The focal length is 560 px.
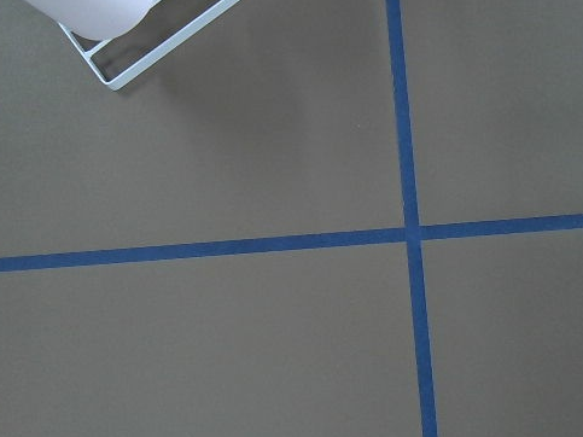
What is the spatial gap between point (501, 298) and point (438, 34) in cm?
18.8

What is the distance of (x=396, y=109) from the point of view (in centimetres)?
38.9

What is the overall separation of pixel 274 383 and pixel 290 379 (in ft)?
0.036

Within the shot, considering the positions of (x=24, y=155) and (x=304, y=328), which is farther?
(x=24, y=155)

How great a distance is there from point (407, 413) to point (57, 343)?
0.246 m

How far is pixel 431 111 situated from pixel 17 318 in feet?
1.063

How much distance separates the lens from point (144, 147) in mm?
402

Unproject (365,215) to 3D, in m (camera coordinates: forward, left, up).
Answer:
(0.386, -0.051, 0.002)

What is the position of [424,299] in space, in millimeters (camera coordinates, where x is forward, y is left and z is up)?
(378, -90, -55)

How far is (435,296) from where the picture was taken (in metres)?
0.377

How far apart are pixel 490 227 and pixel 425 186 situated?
2.05 inches

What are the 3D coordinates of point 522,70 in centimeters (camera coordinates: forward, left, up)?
(38.3, -15.9, 10.2)

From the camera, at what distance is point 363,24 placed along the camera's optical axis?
0.395 meters

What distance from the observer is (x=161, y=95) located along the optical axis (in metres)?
0.404

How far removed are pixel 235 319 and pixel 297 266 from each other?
0.184 ft

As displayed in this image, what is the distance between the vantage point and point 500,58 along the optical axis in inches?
15.17

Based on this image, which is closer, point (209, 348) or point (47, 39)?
point (209, 348)

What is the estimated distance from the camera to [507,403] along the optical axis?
1.208ft

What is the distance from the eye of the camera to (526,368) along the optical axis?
1.210 ft

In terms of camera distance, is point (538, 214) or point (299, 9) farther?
point (299, 9)

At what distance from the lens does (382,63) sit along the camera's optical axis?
1.287ft
